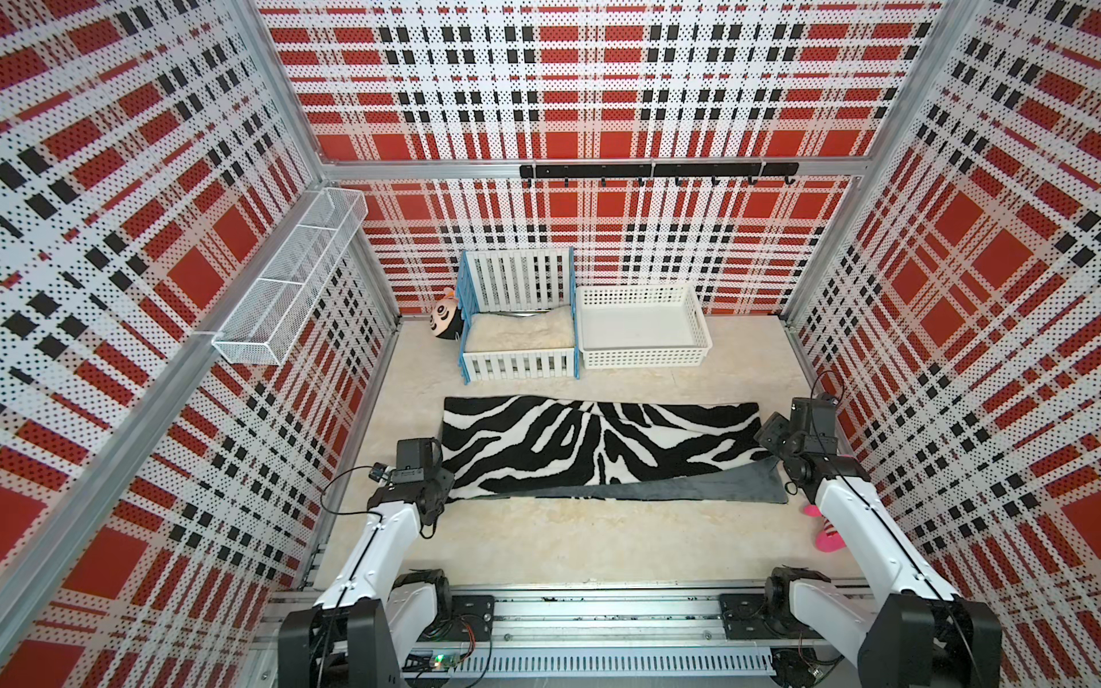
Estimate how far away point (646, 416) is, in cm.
100.6
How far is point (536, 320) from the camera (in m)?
1.145
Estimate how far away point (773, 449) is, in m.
0.779
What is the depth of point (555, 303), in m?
1.243
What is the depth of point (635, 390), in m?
1.084
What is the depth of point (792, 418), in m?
0.687
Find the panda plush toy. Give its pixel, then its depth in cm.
(445, 320), 111.5 cm
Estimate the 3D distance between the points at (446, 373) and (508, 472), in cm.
35.3
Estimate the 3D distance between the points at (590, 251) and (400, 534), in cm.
82.5
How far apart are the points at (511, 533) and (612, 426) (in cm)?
31.5
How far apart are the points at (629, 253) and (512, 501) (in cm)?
69.8
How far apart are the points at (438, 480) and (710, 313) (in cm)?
90.4
